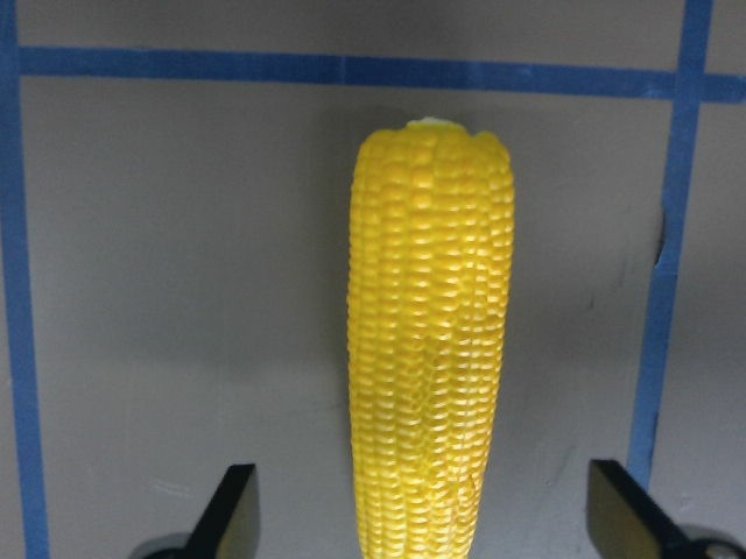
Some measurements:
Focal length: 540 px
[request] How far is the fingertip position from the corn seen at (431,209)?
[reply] 3.1 in
